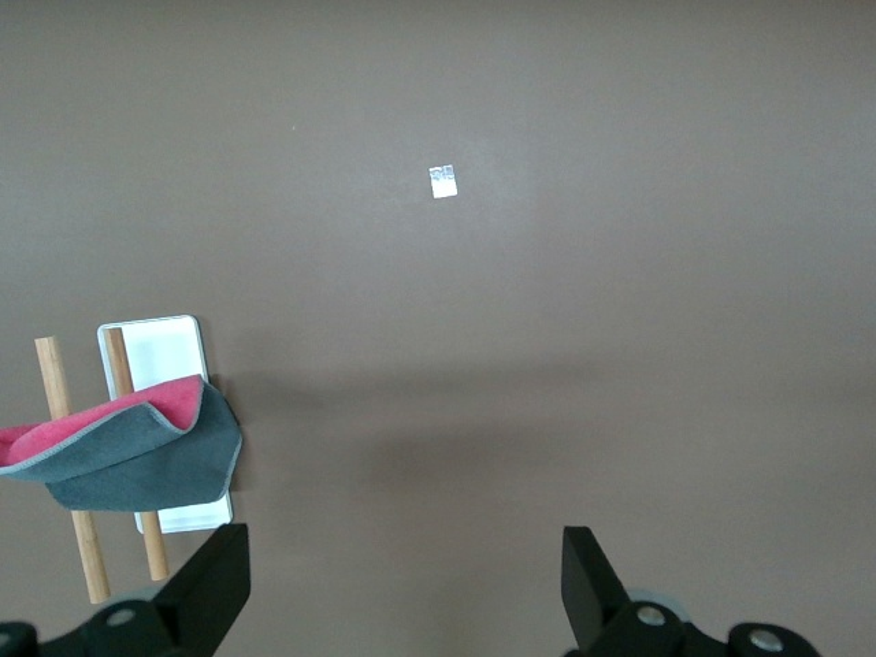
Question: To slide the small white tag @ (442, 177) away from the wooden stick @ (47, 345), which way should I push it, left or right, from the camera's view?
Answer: Right.

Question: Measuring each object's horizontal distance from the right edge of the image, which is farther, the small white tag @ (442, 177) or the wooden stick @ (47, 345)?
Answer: The wooden stick.

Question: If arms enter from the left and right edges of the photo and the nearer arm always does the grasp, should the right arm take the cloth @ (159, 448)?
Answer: No.

